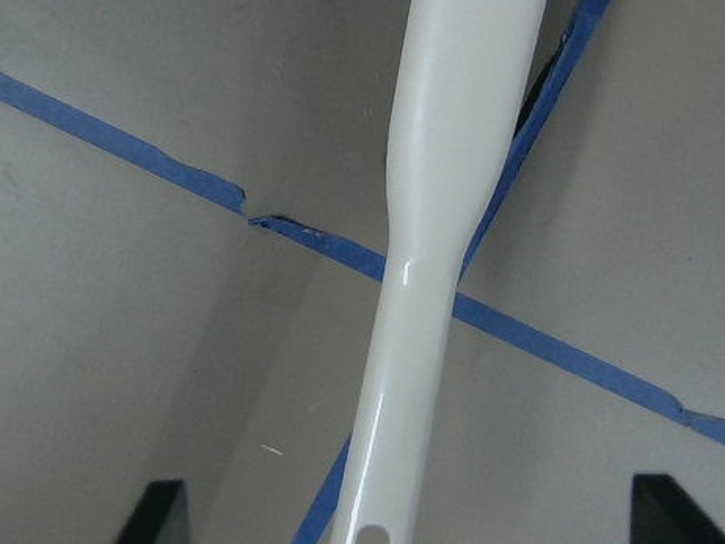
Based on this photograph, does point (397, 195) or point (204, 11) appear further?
point (204, 11)

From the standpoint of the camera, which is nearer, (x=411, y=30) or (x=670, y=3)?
(x=411, y=30)

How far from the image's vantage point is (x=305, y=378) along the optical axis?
298mm

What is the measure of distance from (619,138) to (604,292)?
60 millimetres

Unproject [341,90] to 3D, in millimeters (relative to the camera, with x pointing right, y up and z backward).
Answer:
(-8, 68, -267)

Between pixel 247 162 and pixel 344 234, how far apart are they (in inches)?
1.83

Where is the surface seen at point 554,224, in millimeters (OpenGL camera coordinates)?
(74, 18, -278)

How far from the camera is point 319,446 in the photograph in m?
0.31

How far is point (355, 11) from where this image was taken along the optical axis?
0.851 ft

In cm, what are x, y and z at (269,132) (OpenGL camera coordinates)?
(-3.5, 5.3, -27.2)

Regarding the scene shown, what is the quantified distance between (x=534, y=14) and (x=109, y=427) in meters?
0.23

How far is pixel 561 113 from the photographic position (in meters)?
0.27

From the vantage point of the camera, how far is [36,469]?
31.3cm

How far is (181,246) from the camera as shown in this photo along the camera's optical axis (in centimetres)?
28.5

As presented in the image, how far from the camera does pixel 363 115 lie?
0.27m

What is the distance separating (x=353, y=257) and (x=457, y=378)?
0.07m

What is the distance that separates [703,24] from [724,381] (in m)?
0.14

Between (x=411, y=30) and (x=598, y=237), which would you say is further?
(x=598, y=237)

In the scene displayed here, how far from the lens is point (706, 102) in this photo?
0.26m

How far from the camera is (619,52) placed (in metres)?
0.26

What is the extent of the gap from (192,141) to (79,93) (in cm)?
4.6
